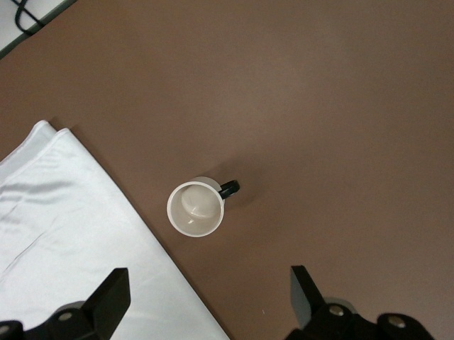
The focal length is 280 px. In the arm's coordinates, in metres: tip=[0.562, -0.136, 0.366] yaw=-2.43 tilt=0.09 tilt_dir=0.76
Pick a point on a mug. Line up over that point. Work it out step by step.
Mug: pixel (195, 207)
Spot straight below the gripper: (237, 180)
Error right in the image ≈ -0.084 m
Error up in the image ≈ -0.058 m
Image right, in the arm's axes = (cos(yaw), sin(yaw)) = (cos(-2.43), sin(-2.43)) = (-0.757, -0.653)
Image up, in the arm's axes = (-sin(yaw), cos(yaw)) = (0.653, -0.757)
Move = error right · image right + error up · image up = -0.084 · (-0.757, -0.653) + (-0.058) · (0.653, -0.757) = (0.026, 0.099) m
New position = tip + move = (0.562, -0.136) + (0.026, 0.099) = (0.588, -0.037) m
Length of the move = √(0.026² + 0.099²) = 0.102 m
Lined up before the move (within 0.02 m)? 0.102 ≥ 0.02, so no
